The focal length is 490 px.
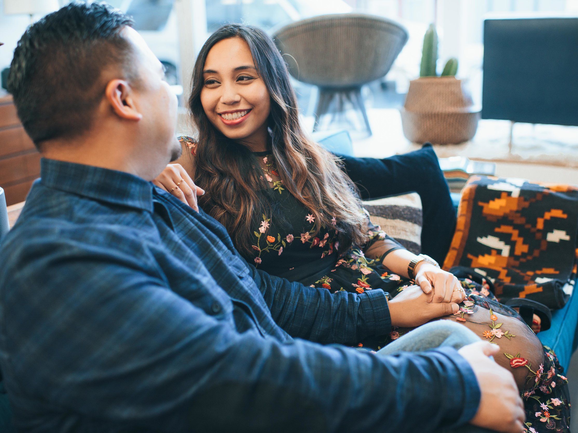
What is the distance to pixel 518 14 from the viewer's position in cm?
294

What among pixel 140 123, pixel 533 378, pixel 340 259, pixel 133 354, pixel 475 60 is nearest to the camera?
pixel 133 354

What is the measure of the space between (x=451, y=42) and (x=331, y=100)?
104 centimetres

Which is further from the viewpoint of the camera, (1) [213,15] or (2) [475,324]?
(1) [213,15]

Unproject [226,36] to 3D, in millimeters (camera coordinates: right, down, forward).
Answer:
(-165, -473, 1295)

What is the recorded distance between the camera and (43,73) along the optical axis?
71cm

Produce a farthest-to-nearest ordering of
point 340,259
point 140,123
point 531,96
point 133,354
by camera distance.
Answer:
1. point 531,96
2. point 340,259
3. point 140,123
4. point 133,354

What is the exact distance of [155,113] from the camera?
793 mm

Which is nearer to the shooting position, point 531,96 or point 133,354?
point 133,354

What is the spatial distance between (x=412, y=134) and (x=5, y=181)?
9.15 ft

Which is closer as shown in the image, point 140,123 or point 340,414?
point 340,414

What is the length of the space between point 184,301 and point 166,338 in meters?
0.07

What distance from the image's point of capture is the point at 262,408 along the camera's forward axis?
622 millimetres

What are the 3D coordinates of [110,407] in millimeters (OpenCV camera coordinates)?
(-210, 224, 581)

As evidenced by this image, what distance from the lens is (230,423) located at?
0.62 m

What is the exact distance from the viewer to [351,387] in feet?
2.14

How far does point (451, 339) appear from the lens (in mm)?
834

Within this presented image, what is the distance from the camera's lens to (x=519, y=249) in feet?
5.46

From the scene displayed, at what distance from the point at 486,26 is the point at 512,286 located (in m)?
1.96

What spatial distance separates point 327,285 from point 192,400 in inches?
27.8

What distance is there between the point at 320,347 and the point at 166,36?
13.3 ft

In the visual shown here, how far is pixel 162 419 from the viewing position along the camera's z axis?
60cm

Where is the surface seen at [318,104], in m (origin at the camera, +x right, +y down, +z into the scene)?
(0.22, -0.85, 3.74)
